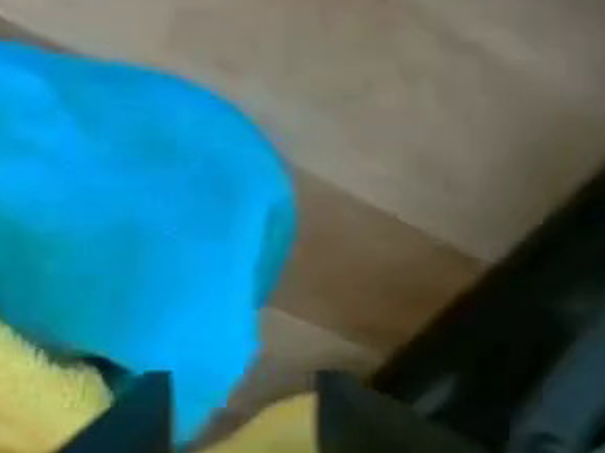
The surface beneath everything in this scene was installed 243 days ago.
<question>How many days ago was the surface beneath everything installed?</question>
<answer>It was installed 243 days ago.</answer>
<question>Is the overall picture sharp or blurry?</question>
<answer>Blurry</answer>
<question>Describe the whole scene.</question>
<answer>A bright blue cloth lies on a light brown, wood-look surface, with fuzzy yellow material near the bottom left. A large black object runs along the right side, and dark gripper jaws show at the bottom edge. The view is blurred.</answer>
<question>how far away is the blue towel at 75,181 from the camera in this shot
No need to be exact.</question>
<answer>6 inches.</answer>
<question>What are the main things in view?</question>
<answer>Blue cloth, yellow material, wood-look surface, black object, dark gripper jaws</answer>
